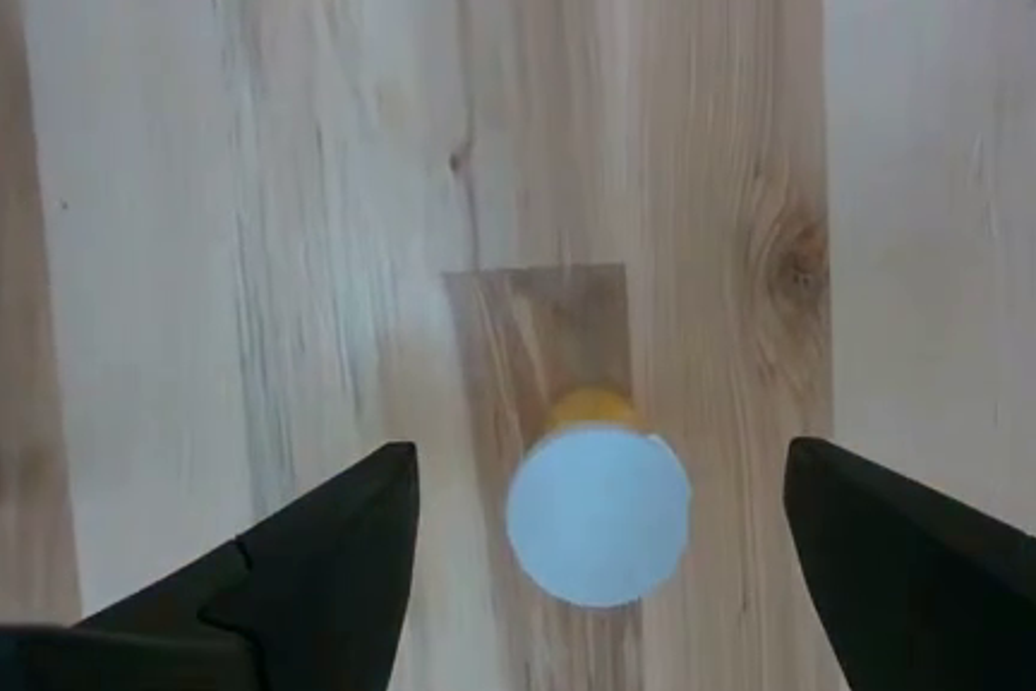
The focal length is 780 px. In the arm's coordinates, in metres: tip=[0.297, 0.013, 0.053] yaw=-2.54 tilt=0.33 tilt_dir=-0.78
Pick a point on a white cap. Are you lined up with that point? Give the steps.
White cap: at (600, 490)
Where the gripper would land: (602, 475)
Error right in the image ~ 0.000 m
Error up in the image ~ -0.002 m
Image right, in the arm's axes = (cos(yaw), sin(yaw)) = (cos(-2.54), sin(-2.54)) = (-0.824, -0.566)
Image up, in the arm's axes = (-sin(yaw), cos(yaw)) = (0.566, -0.824)
Move = error right * image right + error up * image up = 0.000 * (-0.824, -0.566) + (-0.002) * (0.566, -0.824) = (-0.001, 0.002) m
New position = tip + move = (0.297, 0.013) + (-0.001, 0.002) = (0.296, 0.015) m
Distance to move = sqrt((-0.001)**2 + 0.002**2) = 0.002 m
Lined up (within 0.02 m)? 0.002 < 0.02, so yes
